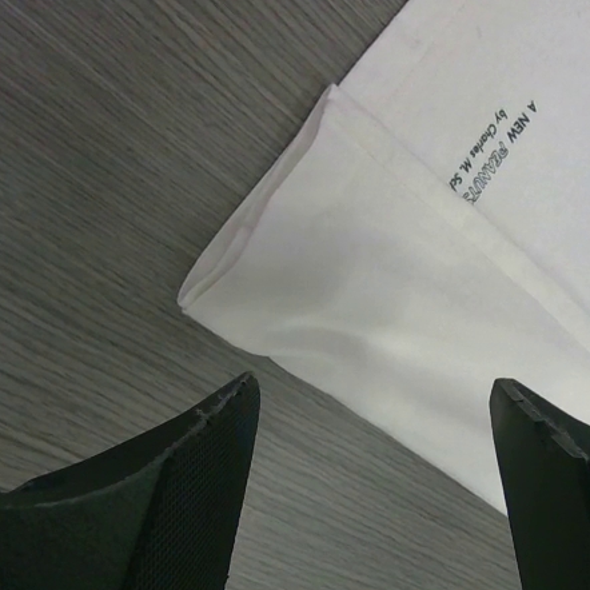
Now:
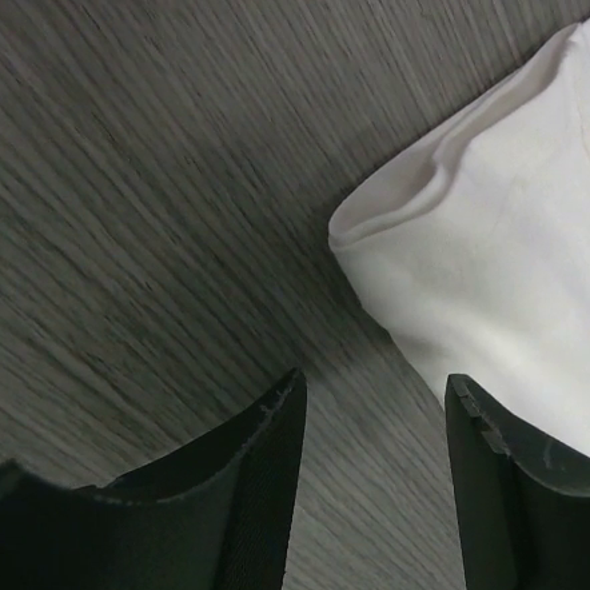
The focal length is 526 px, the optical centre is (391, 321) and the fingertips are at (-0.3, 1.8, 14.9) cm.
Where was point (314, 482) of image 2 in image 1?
[250, 484]
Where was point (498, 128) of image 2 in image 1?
[287, 183]
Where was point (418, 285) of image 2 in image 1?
[268, 316]
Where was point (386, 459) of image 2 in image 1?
[308, 453]
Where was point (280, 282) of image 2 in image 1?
[165, 344]
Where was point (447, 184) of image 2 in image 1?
[245, 240]
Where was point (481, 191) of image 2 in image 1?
[290, 231]
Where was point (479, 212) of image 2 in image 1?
[298, 247]
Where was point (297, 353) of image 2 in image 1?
[198, 391]
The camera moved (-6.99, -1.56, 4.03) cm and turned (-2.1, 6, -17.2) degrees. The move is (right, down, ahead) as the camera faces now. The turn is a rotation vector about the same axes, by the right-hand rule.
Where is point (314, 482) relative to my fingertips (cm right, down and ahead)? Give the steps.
Same point in image 1: (250, 484)
Lens distortion: small
Without the rotation = (250, 484) rotated by (2.1, -6, 17.2) degrees = (150, 411)
Parallax in x = 150 - 314 = -164 px
Pixels from centre = 150 - 391 = -241 px
Depth = (focal length · move right - pixels from centre · move ahead) / parallax = (526 · (-6.99) - (-241) · 4.03) / (-164) = (-3676.74 - (-971.23)) / (-164) = -2705.51 / (-164) = 16.5 cm
Right of the camera = (x - centre x) · depth / focal length = (314 - 391) · 16.5 / 526 = -2.4 cm
Down from the camera = (y - centre y) · depth / focal length = (482 - 321) · 16.5 / 526 = 5.1 cm
Offset = (right, down, depth) - fingertips = (-2.4, 5.1, 16.5) - (-0.3, 1.8, 14.9) = (-2.1, 3.3, 1.6) cm
Between the fingers? no
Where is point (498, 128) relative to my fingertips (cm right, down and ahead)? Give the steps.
Same point in image 1: (287, 183)
Lens distortion: small
Without the rotation = (287, 183) rotated by (2.1, -6, 17.2) degrees = (278, 125)
Parallax in x = 278 - 498 = -220 px
Pixels from centre = 278 - 391 = -113 px
Depth = (focal length · move right - pixels from centre · move ahead) / parallax = (526 · (-6.99) - (-113) · 4.03) / (-220) = (-3676.74 - (-455.39)) / (-220) = -3221.35 / (-220) = 14.6 cm
Right of the camera = (x - centre x) · depth / focal length = (498 - 391) · 14.6 / 526 = 3.0 cm
Down from the camera = (y - centre y) · depth / focal length = (128 - 321) · 14.6 / 526 = -5.4 cm
Offset = (right, down, depth) - fingertips = (3.0, -5.4, 14.6) - (-0.3, 1.8, 14.9) = (3.3, -7.2, -0.3) cm
Between the fingers? no
